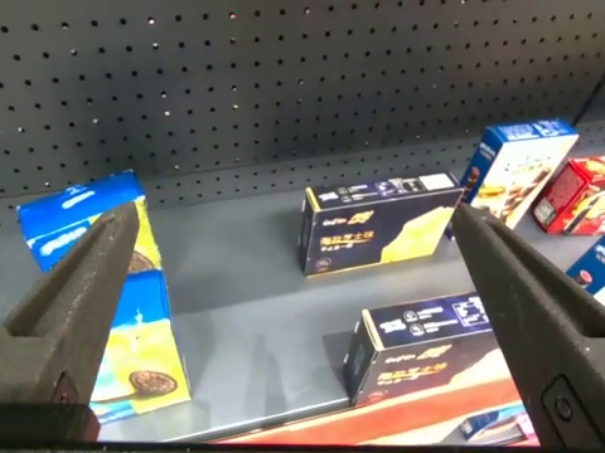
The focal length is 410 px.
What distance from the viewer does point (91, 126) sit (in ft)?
1.366

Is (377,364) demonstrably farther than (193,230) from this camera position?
No

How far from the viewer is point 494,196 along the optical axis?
47.2 cm

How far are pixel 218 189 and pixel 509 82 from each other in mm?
392

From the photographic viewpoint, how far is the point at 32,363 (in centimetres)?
6.6

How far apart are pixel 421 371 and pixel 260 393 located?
0.141m

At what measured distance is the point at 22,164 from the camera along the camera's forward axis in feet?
1.383

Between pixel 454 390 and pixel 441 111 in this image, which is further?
pixel 441 111

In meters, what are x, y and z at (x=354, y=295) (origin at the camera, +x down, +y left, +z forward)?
(0.074, -0.054, 0.455)

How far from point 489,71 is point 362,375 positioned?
0.396 m

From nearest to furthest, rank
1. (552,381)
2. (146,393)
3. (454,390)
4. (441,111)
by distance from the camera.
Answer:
(552,381) < (146,393) < (454,390) < (441,111)

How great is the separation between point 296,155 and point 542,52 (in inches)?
12.51

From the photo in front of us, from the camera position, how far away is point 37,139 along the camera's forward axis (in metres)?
0.408

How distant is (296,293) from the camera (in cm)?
44.9

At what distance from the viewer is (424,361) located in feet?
1.085

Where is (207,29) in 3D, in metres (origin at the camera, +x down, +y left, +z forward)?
(-0.188, 0.092, 0.382)

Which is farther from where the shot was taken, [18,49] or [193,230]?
[193,230]

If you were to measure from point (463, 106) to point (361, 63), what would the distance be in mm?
167

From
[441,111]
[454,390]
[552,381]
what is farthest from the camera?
[441,111]

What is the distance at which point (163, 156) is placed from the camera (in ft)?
1.544

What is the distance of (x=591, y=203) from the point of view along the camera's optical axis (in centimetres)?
50.4

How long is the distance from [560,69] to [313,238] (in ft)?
1.309

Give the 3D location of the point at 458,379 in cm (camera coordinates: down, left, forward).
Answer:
(13.7, -13.8, 38.2)
